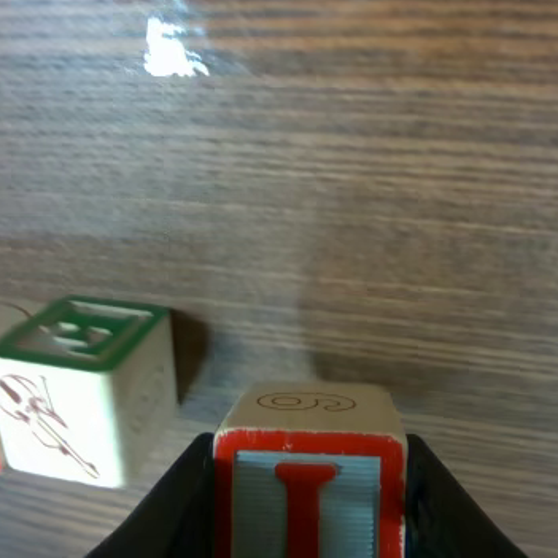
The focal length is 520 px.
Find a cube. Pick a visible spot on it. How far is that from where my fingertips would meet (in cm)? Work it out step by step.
Where the fingertips would meet: at (310, 459), depth ≈ 9.5 cm
Cube: at (81, 366), depth ≈ 10.0 cm
Forward = object depth - fingertip depth = 10.0 - 9.5 = 0.5 cm
Right of the fingertips ≈ -4.5 cm
Down from the fingertips ≈ -1.6 cm
Straight-line distance = sqrt(forward^2 + right^2 + down^2) = sqrt(0.5^2 + (-4.5)^2 + (-1.6)^2) = 4.8 cm
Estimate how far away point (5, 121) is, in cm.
11.5
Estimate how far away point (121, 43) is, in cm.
10.4
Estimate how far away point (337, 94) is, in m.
0.100
